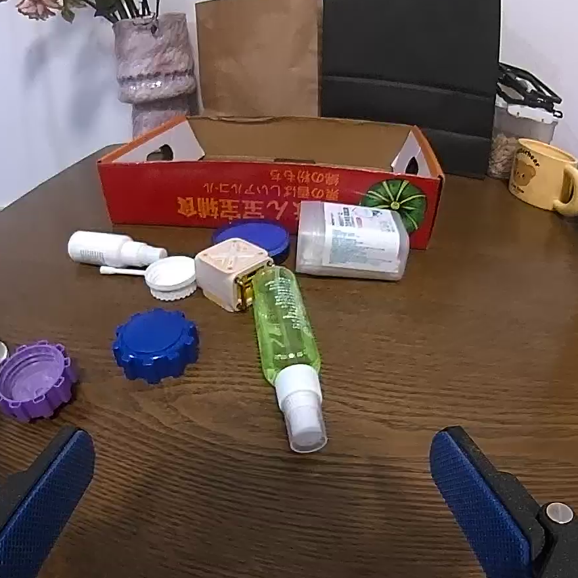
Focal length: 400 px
[request] To get the blue lid seen at (157, 342) centred in the shot as soon as possible, should the camera turn left or right?
[reply] left
[request] Would the blue lid seen at (157, 342) get closer to the centre if the camera's view shifted right?
[reply] no
